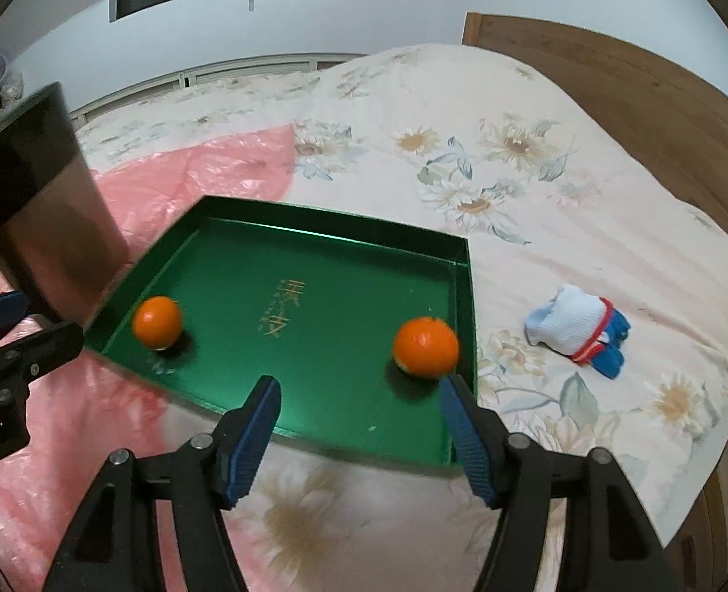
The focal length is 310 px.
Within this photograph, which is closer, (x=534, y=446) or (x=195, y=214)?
(x=534, y=446)

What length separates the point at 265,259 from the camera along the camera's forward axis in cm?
28.5

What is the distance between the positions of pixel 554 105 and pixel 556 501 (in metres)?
0.694

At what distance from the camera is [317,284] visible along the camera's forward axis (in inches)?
10.58

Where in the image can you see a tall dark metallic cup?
[37,206]

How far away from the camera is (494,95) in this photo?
50.1cm

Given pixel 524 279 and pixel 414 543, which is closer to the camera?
pixel 414 543

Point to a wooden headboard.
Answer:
(617,77)

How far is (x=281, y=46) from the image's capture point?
4.278 feet

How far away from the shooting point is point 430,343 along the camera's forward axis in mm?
192

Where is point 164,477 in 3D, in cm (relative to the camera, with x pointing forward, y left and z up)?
(5.9, 5.5, -5.0)

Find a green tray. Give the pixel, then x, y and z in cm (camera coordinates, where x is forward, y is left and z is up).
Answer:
(319,276), at (27.6, 4.0, 1.8)

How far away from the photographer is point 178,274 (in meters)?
0.260

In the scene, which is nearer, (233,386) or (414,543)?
(414,543)

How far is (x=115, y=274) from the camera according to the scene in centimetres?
22.8

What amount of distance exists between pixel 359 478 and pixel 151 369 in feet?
0.575

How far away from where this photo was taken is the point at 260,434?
8.8 cm

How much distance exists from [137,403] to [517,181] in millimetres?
541

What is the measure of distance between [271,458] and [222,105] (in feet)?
3.060

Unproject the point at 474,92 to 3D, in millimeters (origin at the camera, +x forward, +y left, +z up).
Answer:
(515, -237, 437)

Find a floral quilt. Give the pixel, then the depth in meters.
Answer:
(518, 191), 0.401 meters
